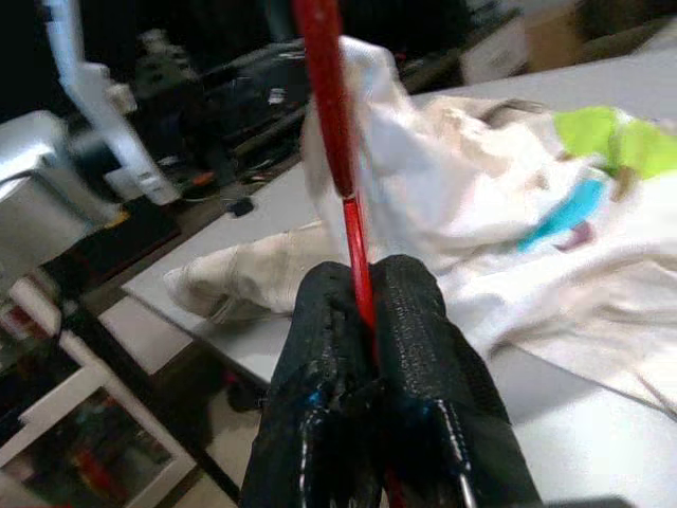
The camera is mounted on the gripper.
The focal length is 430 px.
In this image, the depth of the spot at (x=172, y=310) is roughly 18.6 in.
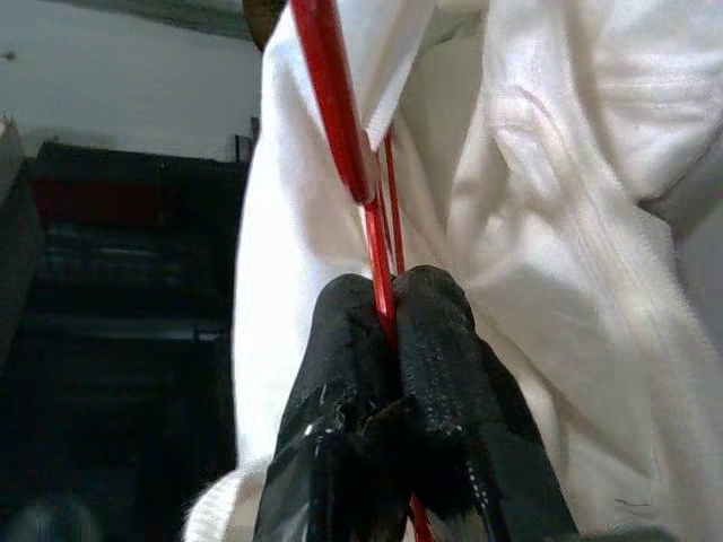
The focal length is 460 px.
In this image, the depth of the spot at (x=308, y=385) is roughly 2.5 in.
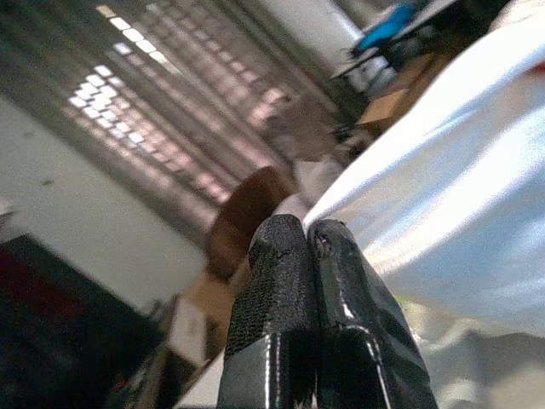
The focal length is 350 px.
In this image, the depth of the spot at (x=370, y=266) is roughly 2.9 in.
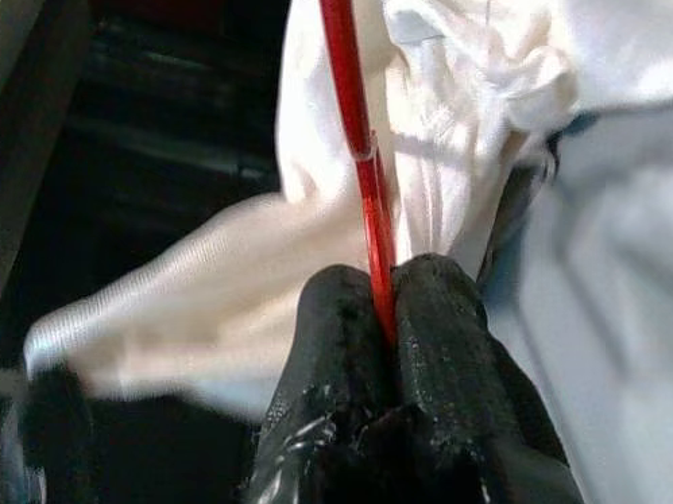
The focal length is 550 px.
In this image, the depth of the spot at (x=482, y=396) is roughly 2.5 in.
